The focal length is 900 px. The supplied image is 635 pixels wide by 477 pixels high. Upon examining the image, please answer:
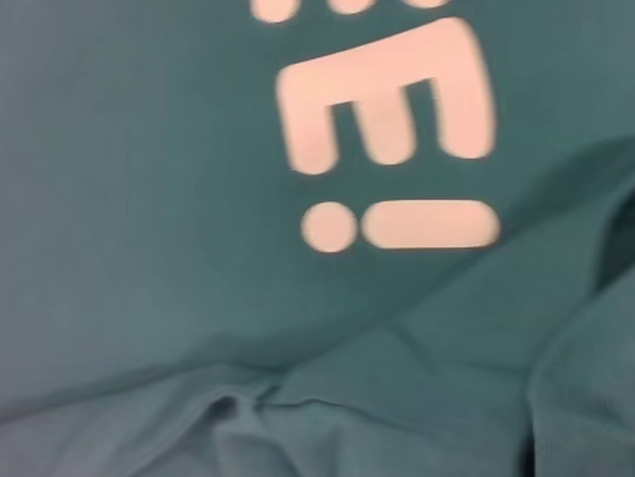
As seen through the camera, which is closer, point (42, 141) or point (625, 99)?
point (625, 99)

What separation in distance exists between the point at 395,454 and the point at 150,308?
91 mm

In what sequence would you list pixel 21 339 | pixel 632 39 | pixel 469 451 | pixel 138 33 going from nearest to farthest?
pixel 632 39
pixel 469 451
pixel 138 33
pixel 21 339

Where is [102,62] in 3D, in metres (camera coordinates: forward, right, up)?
(0.269, -0.063, 0.052)

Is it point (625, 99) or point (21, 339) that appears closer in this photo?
point (625, 99)

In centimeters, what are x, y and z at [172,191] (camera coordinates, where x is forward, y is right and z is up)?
(26.9, -4.3, 1.4)

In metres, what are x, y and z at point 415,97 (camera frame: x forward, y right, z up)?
(0.232, 0.025, 0.037)

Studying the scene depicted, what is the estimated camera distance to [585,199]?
0.22 meters

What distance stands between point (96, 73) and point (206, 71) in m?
0.04

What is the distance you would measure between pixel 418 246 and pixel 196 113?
74mm

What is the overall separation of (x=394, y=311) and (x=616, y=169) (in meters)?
0.07

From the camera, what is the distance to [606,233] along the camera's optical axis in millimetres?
216

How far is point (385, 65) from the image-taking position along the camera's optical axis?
0.23 meters

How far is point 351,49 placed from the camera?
235 millimetres

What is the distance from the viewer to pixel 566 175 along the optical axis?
22.1 centimetres

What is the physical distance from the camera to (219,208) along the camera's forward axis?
10.34 inches

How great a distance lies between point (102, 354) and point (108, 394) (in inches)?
0.51

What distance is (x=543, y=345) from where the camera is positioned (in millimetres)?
223

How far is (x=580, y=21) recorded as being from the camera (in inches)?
8.32

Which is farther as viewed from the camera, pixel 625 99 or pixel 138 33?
pixel 138 33

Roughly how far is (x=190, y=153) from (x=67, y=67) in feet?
0.16

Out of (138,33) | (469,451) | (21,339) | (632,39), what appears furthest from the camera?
(21,339)

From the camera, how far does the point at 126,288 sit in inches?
11.22
